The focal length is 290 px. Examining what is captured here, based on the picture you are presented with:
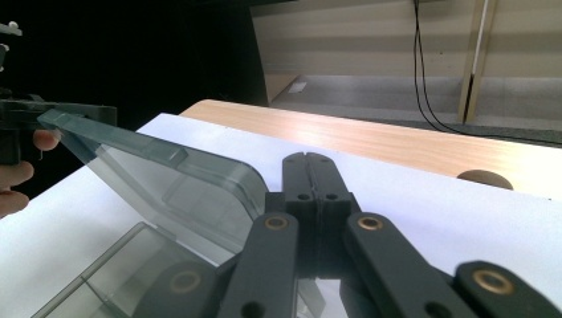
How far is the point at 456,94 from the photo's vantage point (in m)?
1.331

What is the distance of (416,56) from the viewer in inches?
50.31

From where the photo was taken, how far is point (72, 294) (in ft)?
0.785

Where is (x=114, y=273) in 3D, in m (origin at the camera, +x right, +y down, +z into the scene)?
(-0.148, 0.103, 0.256)

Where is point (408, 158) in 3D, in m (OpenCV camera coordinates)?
(0.158, 0.000, 0.353)

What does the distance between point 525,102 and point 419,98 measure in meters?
0.470

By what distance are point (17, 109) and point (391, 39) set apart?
136.6 centimetres

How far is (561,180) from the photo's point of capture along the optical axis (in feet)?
0.913

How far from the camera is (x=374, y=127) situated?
1.363ft

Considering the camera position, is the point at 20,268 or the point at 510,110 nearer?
the point at 20,268

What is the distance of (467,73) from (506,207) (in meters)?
1.231

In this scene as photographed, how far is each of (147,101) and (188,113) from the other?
0.453 metres

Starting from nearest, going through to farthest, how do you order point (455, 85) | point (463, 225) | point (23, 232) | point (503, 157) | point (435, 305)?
1. point (435, 305)
2. point (463, 225)
3. point (503, 157)
4. point (23, 232)
5. point (455, 85)

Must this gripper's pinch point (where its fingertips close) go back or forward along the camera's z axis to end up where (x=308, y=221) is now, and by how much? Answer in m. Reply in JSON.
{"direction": "back", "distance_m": 0.032}

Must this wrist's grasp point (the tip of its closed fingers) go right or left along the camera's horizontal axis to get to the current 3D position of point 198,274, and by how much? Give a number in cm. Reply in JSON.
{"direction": "left", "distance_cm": 2.4}

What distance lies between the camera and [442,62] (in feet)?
4.110

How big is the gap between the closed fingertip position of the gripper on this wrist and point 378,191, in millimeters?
204

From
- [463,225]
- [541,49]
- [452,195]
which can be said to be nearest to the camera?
[463,225]

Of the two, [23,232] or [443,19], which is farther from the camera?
[443,19]

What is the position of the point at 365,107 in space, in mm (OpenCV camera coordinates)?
(473, -282, 1608)

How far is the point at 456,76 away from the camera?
4.140 feet

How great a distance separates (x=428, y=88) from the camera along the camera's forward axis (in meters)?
1.364

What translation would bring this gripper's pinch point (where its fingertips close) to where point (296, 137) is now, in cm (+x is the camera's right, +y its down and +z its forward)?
(1.5, -3.9, 33.2)

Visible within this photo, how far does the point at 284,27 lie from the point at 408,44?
62.1cm

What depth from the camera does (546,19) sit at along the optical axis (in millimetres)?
1011

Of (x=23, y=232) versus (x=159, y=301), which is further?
(x=23, y=232)

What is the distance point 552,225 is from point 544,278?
0.167 feet
